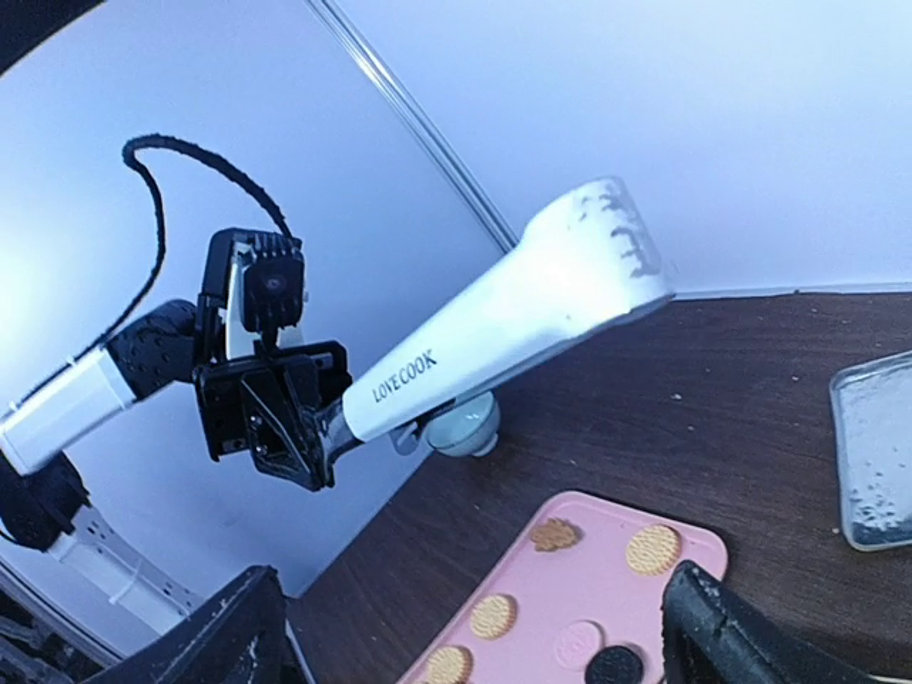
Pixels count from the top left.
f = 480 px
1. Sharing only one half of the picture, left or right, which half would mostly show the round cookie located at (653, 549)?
right
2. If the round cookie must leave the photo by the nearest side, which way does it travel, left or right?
right
